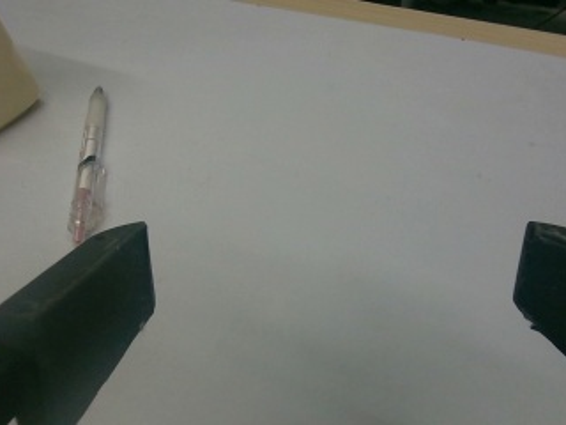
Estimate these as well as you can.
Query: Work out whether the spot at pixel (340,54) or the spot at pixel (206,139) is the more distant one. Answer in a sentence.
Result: Comparing how far the spot at pixel (340,54) and the spot at pixel (206,139) are from the camera, the farther is the spot at pixel (340,54).
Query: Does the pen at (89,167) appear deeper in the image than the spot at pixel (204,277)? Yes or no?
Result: yes
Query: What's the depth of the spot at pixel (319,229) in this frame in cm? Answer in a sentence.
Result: The spot at pixel (319,229) has a depth from the camera of 21.2 cm.
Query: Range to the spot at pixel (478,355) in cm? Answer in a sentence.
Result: The z-distance from the camera to the spot at pixel (478,355) is 16.5 cm.
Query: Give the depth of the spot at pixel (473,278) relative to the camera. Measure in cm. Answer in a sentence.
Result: In this image, the depth of the spot at pixel (473,278) is roughly 18.8 cm.
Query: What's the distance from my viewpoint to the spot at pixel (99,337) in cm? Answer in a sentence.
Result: The range from the camera to the spot at pixel (99,337) is 7.2 cm.
